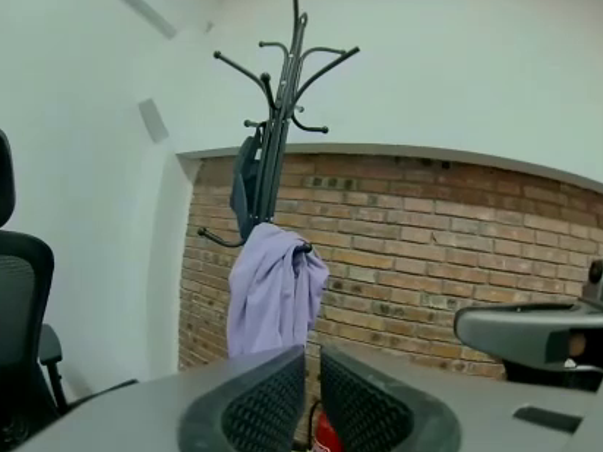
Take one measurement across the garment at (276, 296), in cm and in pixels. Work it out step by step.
True span ≈ 18.7 cm
Opposite edges: (230, 284), (318, 308)
Span in pixels = √((318 − 230)² + (308 − 284)²) = 91 px
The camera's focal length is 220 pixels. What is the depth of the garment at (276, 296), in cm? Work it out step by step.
Depth = focal length × true span / span in pixels = 220 × 18.7 / 91 = 45.2 cm
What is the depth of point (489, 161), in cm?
59.9
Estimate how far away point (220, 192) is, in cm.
106.4
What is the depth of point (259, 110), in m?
0.840
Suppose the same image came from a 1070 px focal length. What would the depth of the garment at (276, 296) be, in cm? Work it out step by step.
Depth = focal length × true span / span in pixels = 1070 × 18.7 / 91 = 219.9 cm
